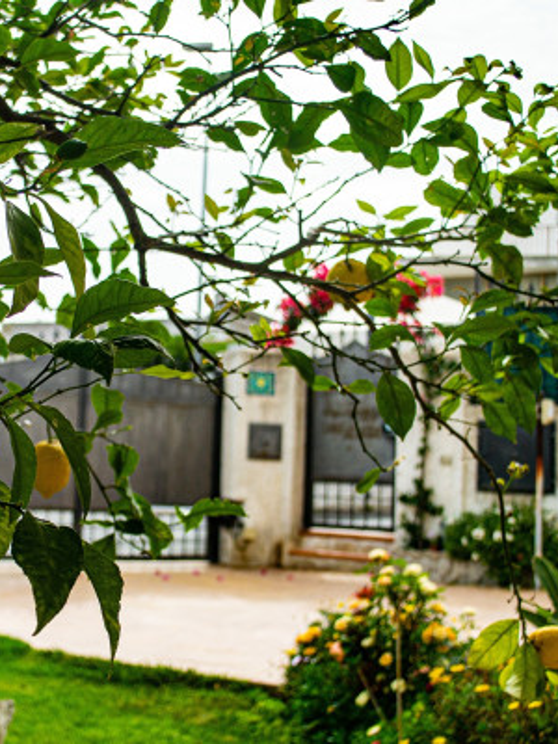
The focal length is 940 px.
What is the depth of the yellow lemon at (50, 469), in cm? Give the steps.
Edges: (51, 440), (50, 498)
Physical span ≈ 7.3 cm
Span in the image = √((51 − 50)² + (498 − 440)²) = 58 px
Distance = focal length × physical span / span in the image = 940 × 7.3 / 58 = 118.3 cm
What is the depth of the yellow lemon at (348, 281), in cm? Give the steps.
Edges: (346, 258), (358, 302)
Physical span ≈ 8.1 cm
Span in the image = √((358 − 346)² + (302 − 258)²) = 46 px
Distance = focal length × physical span / span in the image = 940 × 8.1 / 46 = 165.5 cm
